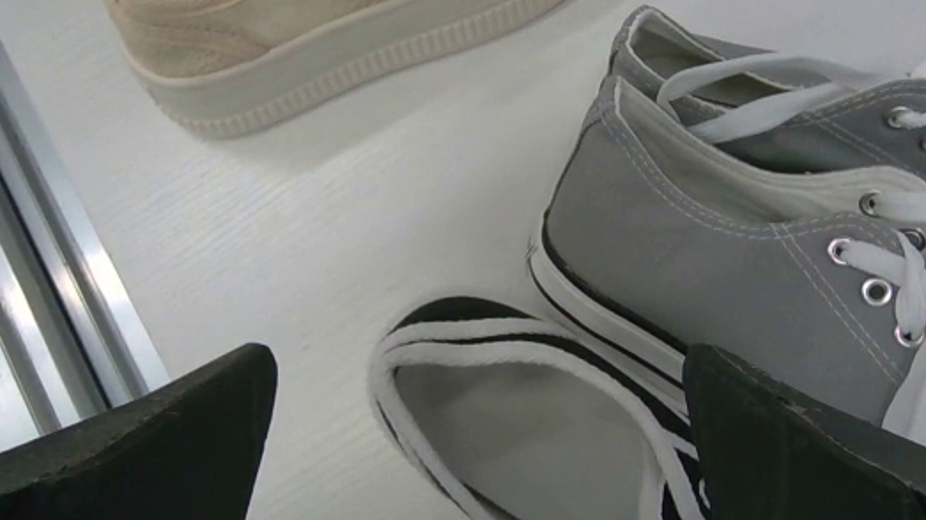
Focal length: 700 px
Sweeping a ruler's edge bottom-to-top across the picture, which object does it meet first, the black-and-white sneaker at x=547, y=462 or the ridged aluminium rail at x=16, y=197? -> the black-and-white sneaker
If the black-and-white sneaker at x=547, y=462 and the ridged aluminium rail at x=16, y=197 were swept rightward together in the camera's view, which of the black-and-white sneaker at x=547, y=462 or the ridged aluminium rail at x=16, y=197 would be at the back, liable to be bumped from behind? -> the ridged aluminium rail
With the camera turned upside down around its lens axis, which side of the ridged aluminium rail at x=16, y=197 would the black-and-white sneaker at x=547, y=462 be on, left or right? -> left
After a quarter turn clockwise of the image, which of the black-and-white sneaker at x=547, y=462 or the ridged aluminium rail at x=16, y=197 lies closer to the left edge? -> the black-and-white sneaker
